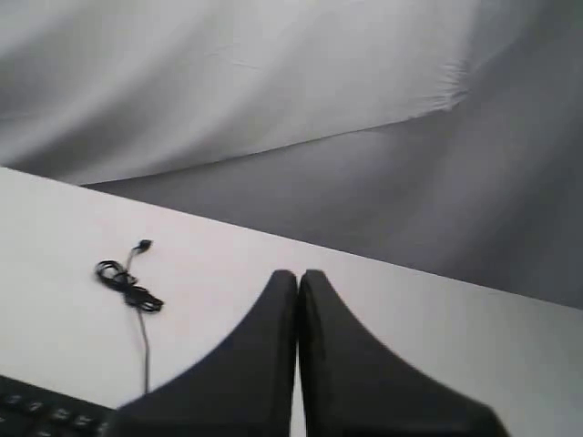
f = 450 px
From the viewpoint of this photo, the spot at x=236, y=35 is 883 millimetres away.
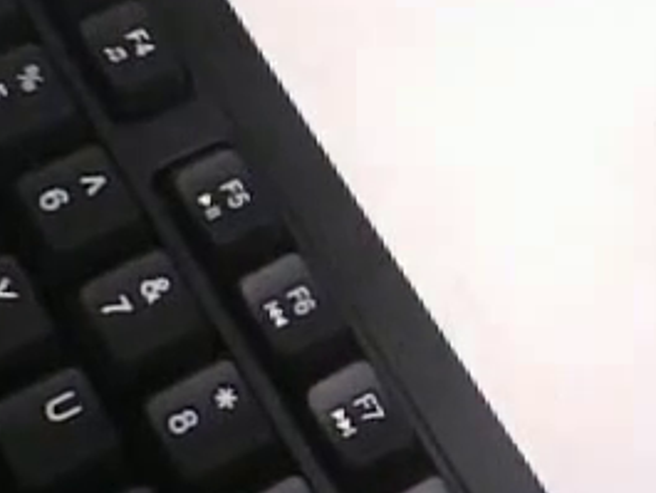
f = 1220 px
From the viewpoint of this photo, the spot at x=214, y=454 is 166 millimetres away.
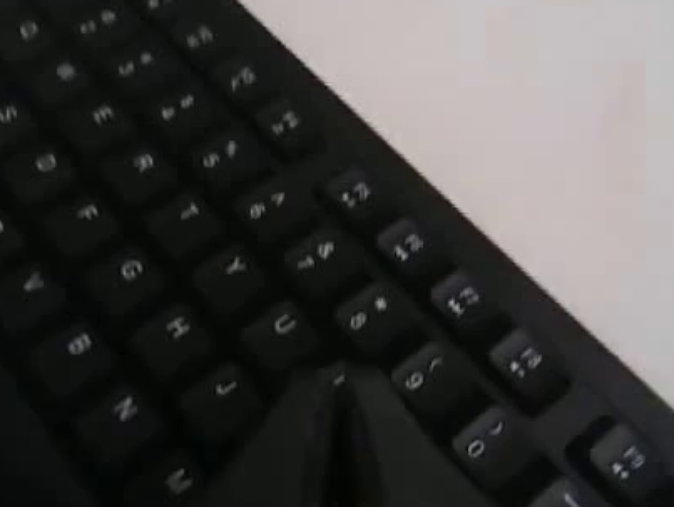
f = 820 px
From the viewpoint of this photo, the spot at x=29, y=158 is 202 millimetres away.
